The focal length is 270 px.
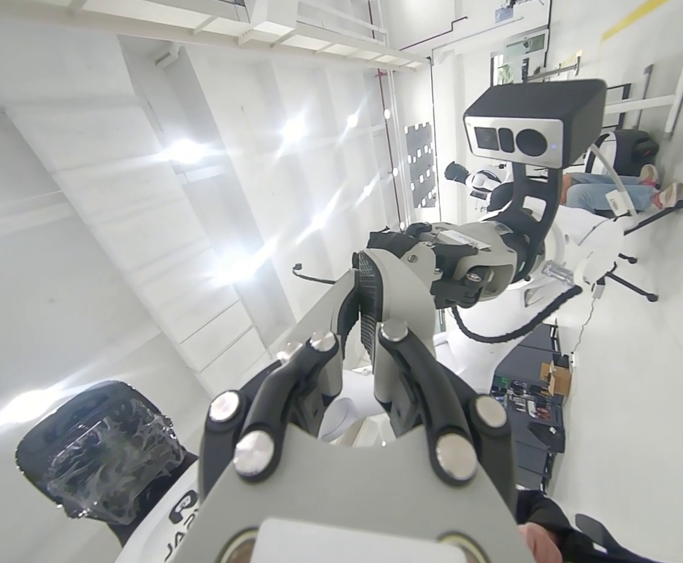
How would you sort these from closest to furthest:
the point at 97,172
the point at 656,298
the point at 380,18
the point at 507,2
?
the point at 656,298 → the point at 97,172 → the point at 507,2 → the point at 380,18

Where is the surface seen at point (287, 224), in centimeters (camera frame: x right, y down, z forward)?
(-88.1, -96.1, 440.4)

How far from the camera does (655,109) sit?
5.581ft

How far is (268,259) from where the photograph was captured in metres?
4.282

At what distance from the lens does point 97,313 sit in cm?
308.7

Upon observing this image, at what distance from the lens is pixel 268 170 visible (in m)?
4.050

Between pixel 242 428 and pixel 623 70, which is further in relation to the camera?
pixel 623 70

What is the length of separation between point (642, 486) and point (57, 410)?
3.039m

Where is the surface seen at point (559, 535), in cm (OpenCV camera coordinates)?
(55.9, 64.8, 67.9)

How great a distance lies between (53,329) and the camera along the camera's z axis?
2876mm

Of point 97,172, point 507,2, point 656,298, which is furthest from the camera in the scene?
point 507,2

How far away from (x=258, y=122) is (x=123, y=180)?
75.86 inches

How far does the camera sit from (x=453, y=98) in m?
5.102

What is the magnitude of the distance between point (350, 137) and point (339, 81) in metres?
0.994

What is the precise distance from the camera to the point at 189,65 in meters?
3.258

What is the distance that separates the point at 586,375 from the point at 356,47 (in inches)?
242.13

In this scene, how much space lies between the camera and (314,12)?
419.2 centimetres

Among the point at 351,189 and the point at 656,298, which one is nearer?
the point at 656,298

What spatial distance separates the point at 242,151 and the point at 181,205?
119.3 cm

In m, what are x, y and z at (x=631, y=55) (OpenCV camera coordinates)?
(2.590, -2.019, 2.059)

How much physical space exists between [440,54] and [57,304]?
7.198 meters

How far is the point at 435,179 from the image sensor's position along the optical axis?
585.6 cm

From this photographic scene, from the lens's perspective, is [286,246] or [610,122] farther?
[286,246]
